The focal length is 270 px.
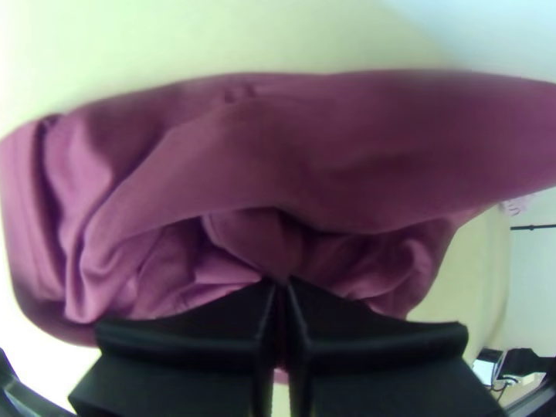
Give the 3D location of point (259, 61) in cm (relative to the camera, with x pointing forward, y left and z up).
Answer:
(17.9, 1.4, 11.1)

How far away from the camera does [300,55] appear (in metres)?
0.199

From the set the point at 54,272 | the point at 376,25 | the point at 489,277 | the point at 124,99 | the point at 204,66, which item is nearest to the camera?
the point at 54,272

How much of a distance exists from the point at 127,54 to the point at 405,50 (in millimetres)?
349

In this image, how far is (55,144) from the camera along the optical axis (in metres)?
0.108

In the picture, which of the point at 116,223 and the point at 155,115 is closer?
the point at 116,223

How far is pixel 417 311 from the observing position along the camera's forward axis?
251 mm

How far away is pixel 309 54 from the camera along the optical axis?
0.204 m

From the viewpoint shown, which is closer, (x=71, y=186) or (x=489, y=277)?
(x=71, y=186)

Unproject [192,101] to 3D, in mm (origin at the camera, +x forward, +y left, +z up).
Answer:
(153, 54, 68)

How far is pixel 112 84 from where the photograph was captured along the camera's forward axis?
126 millimetres

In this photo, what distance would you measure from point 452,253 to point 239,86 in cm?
33.2

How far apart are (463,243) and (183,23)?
0.432m

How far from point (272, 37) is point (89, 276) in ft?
0.700

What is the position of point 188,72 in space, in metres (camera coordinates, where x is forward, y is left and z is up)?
(0.151, 0.059, 0.089)

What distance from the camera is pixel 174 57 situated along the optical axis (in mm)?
147

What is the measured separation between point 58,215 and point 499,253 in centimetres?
73.0

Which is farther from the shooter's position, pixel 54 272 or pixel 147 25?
pixel 147 25

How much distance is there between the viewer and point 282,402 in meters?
0.157

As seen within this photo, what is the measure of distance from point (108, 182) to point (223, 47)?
0.406 ft

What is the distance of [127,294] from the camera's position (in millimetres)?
120

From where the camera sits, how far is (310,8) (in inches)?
8.44

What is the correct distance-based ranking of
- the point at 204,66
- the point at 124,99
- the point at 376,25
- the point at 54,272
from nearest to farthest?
1. the point at 54,272
2. the point at 124,99
3. the point at 204,66
4. the point at 376,25
